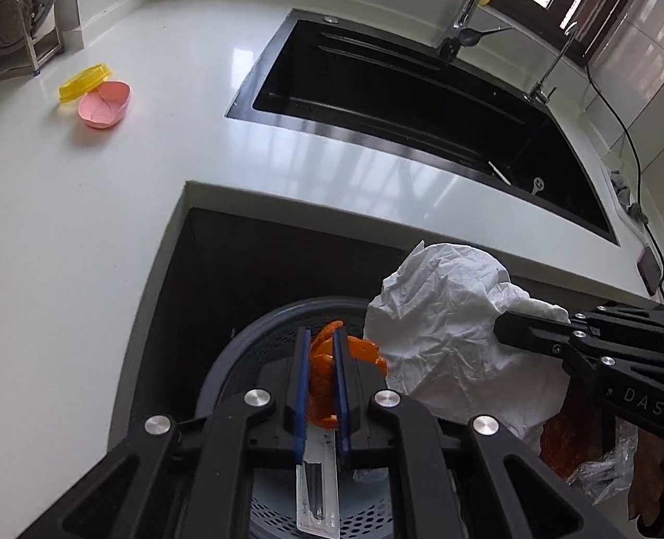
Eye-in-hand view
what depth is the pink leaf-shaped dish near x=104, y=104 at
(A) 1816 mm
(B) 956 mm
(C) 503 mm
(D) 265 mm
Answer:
(D)
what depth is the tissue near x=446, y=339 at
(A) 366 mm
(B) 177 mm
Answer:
(B)
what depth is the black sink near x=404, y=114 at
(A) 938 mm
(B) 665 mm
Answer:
(B)
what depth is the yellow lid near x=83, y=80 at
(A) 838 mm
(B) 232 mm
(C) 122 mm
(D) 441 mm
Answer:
(B)
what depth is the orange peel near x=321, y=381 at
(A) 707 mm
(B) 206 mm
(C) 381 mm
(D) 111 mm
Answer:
(D)
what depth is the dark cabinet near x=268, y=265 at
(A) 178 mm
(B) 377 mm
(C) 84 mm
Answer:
(B)
